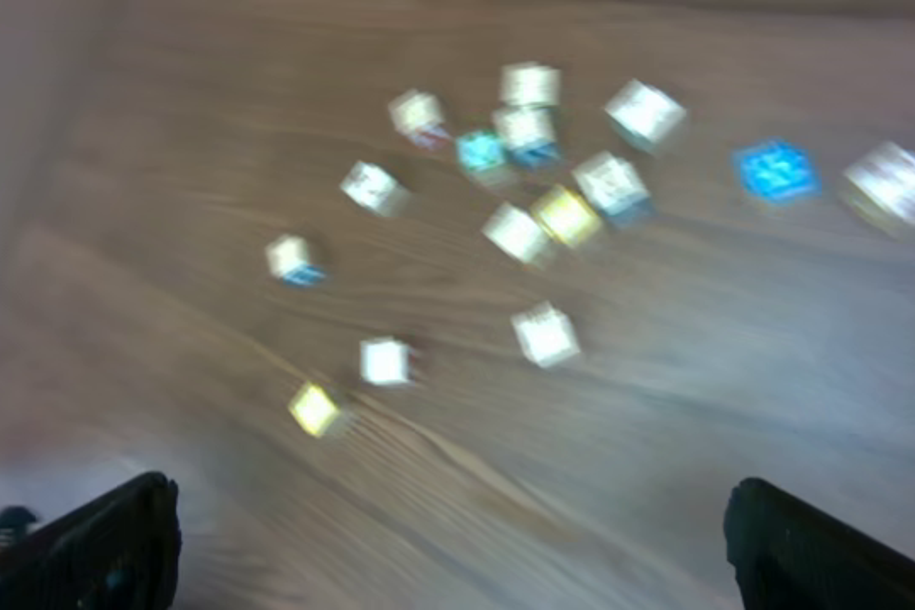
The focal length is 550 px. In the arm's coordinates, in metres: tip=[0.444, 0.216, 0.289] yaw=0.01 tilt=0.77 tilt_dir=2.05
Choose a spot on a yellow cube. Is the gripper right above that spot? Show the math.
Yellow cube: pixel (565, 214)
Going straight down, the gripper lands at: (645, 457)
Error right in the picture ≈ -0.040 m
Error up in the picture ≈ 0.162 m
Picture right, in the arm's axes = (cos(yaw), sin(yaw)) = (cos(0.01), sin(0.01)) = (1.000, 0.010)
Picture up, in the arm's axes = (-sin(yaw), cos(yaw)) = (-0.010, 1.000)
Move = error right * picture right + error up * picture up = -0.040 * (1.000, 0.010) + 0.162 * (-0.010, 1.000) = (-0.042, 0.162) m
New position = tip + move = (0.444, 0.216) + (-0.042, 0.162) = (0.402, 0.378) m
Length of the move = sqrt((-0.042)^2 + 0.162^2) = 0.167 m
Lined up (within 0.02 m)? 0.167 >= 0.02, so no
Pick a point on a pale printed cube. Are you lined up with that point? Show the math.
Pale printed cube: pixel (543, 324)
Going straight down, the gripper lands at: (645, 457)
Error right in the picture ≈ -0.058 m
Error up in the picture ≈ 0.087 m
Picture right, in the arm's axes = (cos(yaw), sin(yaw)) = (cos(0.01), sin(0.01)) = (1.000, 0.010)
Picture up, in the arm's axes = (-sin(yaw), cos(yaw)) = (-0.010, 1.000)
Move = error right * picture right + error up * picture up = -0.058 * (1.000, 0.010) + 0.087 * (-0.010, 1.000) = (-0.059, 0.086) m
New position = tip + move = (0.444, 0.216) + (-0.059, 0.086) = (0.385, 0.302) m
Length of the move = sqrt((-0.059)^2 + 0.086^2) = 0.104 m
Lined up (within 0.02 m)? 0.104 >= 0.02, so no
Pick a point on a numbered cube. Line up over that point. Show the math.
Numbered cube: pixel (900, 192)
Going straight down, the gripper lands at: (645, 457)
Error right in the picture ≈ 0.151 m
Error up in the picture ≈ 0.148 m
Picture right, in the arm's axes = (cos(yaw), sin(yaw)) = (cos(0.01), sin(0.01)) = (1.000, 0.010)
Picture up, in the arm's axes = (-sin(yaw), cos(yaw)) = (-0.010, 1.000)
Move = error right * picture right + error up * picture up = 0.151 * (1.000, 0.010) + 0.148 * (-0.010, 1.000) = (0.150, 0.150) m
New position = tip + move = (0.444, 0.216) + (0.150, 0.150) = (0.594, 0.366) m
Length of the move = sqrt(0.150^2 + 0.150^2) = 0.212 m
Lined up to begin with (within 0.02 m)? 0.212 >= 0.02, so no
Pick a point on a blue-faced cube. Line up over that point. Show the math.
Blue-faced cube: pixel (776, 170)
Going straight down, the gripper lands at: (645, 457)
Error right in the picture ≈ 0.092 m
Error up in the picture ≈ 0.171 m
Picture right, in the arm's axes = (cos(yaw), sin(yaw)) = (cos(0.01), sin(0.01)) = (1.000, 0.010)
Picture up, in the arm's axes = (-sin(yaw), cos(yaw)) = (-0.010, 1.000)
Move = error right * picture right + error up * picture up = 0.092 * (1.000, 0.010) + 0.171 * (-0.010, 1.000) = (0.090, 0.172) m
New position = tip + move = (0.444, 0.216) + (0.090, 0.172) = (0.534, 0.388) m
Length of the move = sqrt(0.090^2 + 0.172^2) = 0.194 m
Lined up to begin with (within 0.02 m)? 0.194 >= 0.02, so no
